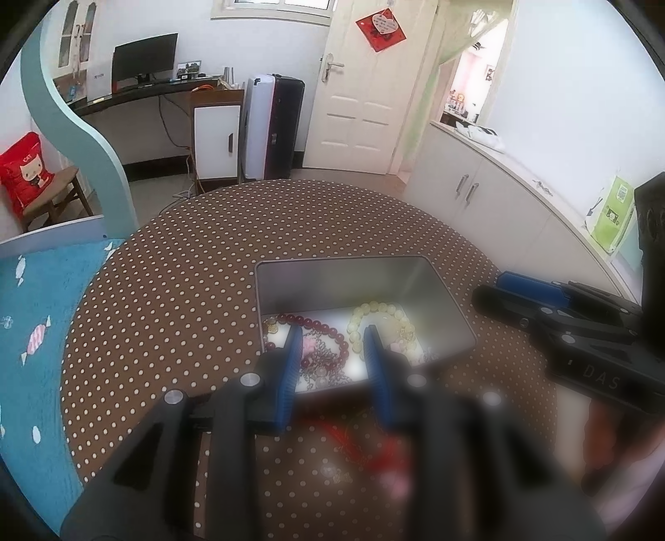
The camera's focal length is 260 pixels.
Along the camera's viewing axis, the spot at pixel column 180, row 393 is 63 millimeters out.
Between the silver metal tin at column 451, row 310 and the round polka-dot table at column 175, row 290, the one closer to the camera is the silver metal tin.
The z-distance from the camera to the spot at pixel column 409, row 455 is 150 millimeters.
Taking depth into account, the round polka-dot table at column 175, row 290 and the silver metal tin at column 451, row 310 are 248 millimeters apart.
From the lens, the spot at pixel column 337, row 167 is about 2194 millimeters away.
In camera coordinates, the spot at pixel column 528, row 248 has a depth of 732 millimeters.
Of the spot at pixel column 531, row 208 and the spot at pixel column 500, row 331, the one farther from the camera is the spot at pixel column 531, row 208.
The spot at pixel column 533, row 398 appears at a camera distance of 194 millimeters.
